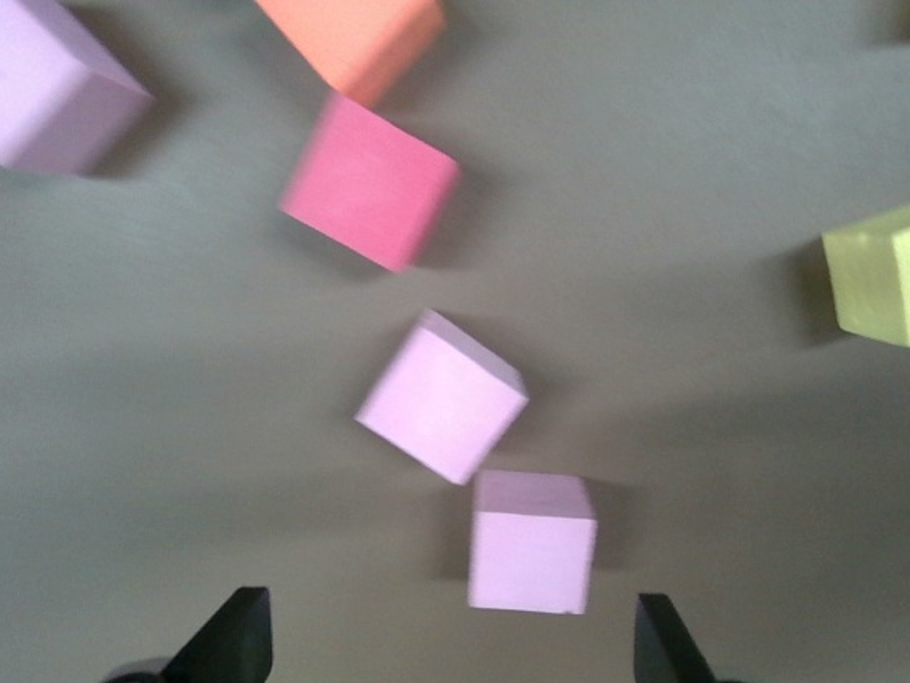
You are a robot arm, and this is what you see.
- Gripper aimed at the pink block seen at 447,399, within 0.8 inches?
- No
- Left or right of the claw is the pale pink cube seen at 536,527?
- Right
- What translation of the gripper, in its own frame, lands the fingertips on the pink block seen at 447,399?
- Left: 0.5 inches, up: 1.8 inches and forward: 6.0 inches
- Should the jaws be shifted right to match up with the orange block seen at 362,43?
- No
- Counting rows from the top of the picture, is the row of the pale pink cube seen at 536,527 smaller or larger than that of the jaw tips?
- Smaller
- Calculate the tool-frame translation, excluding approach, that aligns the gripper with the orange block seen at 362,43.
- Left: 1.9 inches and up: 8.0 inches
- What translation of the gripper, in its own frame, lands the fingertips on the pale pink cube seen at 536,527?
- Right: 1.3 inches, down: 1.0 inches and forward: 6.5 inches
